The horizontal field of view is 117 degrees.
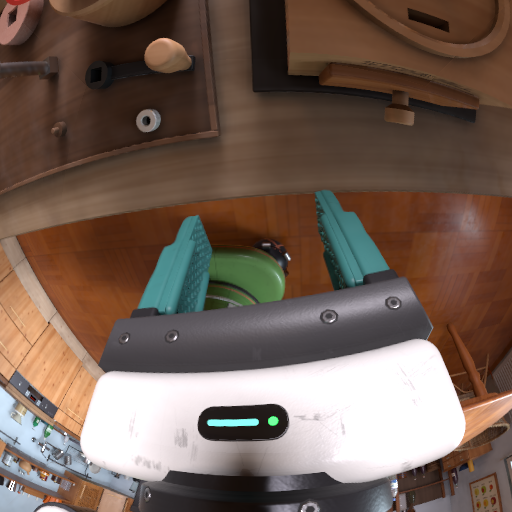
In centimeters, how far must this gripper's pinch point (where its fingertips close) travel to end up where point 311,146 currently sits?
10.8

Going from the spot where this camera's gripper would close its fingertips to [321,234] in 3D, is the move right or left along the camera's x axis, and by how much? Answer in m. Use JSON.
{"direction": "right", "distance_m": 0.035}

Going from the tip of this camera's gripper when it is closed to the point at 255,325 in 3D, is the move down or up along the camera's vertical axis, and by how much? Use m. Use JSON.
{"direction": "down", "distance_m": 0.038}

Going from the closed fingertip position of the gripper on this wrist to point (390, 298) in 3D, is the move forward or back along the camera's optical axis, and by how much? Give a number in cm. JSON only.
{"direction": "back", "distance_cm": 9.3}

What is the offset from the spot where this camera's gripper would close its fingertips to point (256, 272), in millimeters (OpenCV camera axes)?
(-1, 84, 813)

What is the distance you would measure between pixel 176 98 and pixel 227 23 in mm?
85

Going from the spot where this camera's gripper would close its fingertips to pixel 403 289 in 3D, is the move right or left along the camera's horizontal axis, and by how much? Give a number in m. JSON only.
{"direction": "right", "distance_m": 0.038}

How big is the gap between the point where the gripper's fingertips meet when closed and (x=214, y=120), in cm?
11.2

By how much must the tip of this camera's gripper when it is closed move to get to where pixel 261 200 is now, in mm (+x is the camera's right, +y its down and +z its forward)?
(22, -221, 925)

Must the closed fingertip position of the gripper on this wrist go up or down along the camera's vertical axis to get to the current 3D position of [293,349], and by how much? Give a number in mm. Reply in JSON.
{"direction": "down", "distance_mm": 42}

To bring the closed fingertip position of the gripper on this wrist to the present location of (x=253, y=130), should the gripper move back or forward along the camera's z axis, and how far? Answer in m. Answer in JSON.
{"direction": "forward", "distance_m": 0.054}

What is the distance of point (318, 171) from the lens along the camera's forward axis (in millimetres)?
220

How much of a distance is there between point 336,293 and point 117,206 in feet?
0.917

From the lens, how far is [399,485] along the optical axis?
6.316 ft

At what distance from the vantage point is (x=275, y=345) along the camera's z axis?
5.7 centimetres

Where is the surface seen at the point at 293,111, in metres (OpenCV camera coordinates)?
(0.033, -0.126, 0.193)

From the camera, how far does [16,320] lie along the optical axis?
51.22 inches

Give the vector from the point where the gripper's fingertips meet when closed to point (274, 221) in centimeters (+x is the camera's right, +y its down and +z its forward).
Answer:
(8.1, -13.5, 97.3)

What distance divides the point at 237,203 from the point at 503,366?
9.188 feet

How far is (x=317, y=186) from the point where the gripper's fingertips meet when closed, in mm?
105
